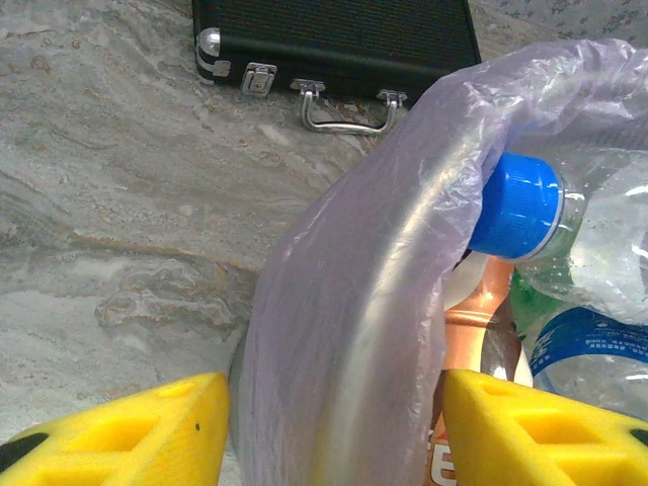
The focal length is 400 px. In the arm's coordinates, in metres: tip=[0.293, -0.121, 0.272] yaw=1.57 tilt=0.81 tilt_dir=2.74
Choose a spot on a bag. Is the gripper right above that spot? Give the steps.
Bag: at (342, 359)
Where the gripper would land: (334, 393)
Offset right in the image ≈ -0.002 m
Offset up in the image ≈ 0.007 m
Image right, in the arm's axes = (cos(yaw), sin(yaw)) = (cos(1.57), sin(1.57)) = (0.001, 1.000)
Image up, in the arm's axes = (-sin(yaw), cos(yaw)) = (-1.000, 0.001)
Move = offset right × image right + offset up × image up = -0.002 × (0.001, 1.000) + 0.007 × (-1.000, 0.001) = (-0.007, -0.002) m
Target = tip + move = (0.293, -0.121) + (-0.007, -0.002) = (0.286, -0.123) m
Length of the move = √((-0.007)² + (-0.002)²) = 0.007 m
Lined up (within 0.02 m)? 0.007 < 0.02, so yes
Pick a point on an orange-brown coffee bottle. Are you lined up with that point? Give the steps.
Orange-brown coffee bottle: at (484, 344)
Where the gripper would land: (334, 393)
Offset right in the image ≈ 0.049 m
Offset up in the image ≈ 0.012 m
Image right, in the arm's axes = (cos(yaw), sin(yaw)) = (cos(1.57), sin(1.57)) = (0.001, 1.000)
Image up, in the arm's axes = (-sin(yaw), cos(yaw)) = (-1.000, 0.001)
Move = offset right × image right + offset up × image up = 0.049 × (0.001, 1.000) + 0.012 × (-1.000, 0.001) = (-0.012, 0.049) m
Target = tip + move = (0.293, -0.121) + (-0.012, 0.049) = (0.281, -0.072) m
Length of the move = √((-0.012)² + 0.049²) = 0.050 m
Lined up (within 0.02 m)? 0.050 ≥ 0.02, so no
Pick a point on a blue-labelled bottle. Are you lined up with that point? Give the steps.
Blue-labelled bottle: at (572, 228)
Where the gripper would land: (334, 393)
Offset right in the image ≈ 0.066 m
Offset up in the image ≈ 0.043 m
Image right, in the arm's axes = (cos(yaw), sin(yaw)) = (cos(1.57), sin(1.57)) = (0.001, 1.000)
Image up, in the arm's axes = (-sin(yaw), cos(yaw)) = (-1.000, 0.001)
Move = offset right × image right + offset up × image up = 0.066 × (0.001, 1.000) + 0.043 × (-1.000, 0.001) = (-0.043, 0.066) m
Target = tip + move = (0.293, -0.121) + (-0.043, 0.066) = (0.250, -0.055) m
Length of the move = √((-0.043)² + 0.066²) = 0.079 m
Lined up (within 0.02 m)? 0.079 ≥ 0.02, so no
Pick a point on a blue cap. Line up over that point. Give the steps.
Blue cap: at (520, 205)
Where the gripper would land: (334, 393)
Offset right in the image ≈ 0.045 m
Offset up in the image ≈ 0.046 m
Image right, in the arm's axes = (cos(yaw), sin(yaw)) = (cos(1.57), sin(1.57)) = (0.001, 1.000)
Image up, in the arm's axes = (-sin(yaw), cos(yaw)) = (-1.000, 0.001)
Move = offset right × image right + offset up × image up = 0.045 × (0.001, 1.000) + 0.046 × (-1.000, 0.001) = (-0.046, 0.045) m
Target = tip + move = (0.293, -0.121) + (-0.046, 0.045) = (0.247, -0.076) m
Length of the move = √((-0.046)² + 0.045²) = 0.064 m
Lined up to begin with (within 0.02 m)? 0.064 ≥ 0.02, so no
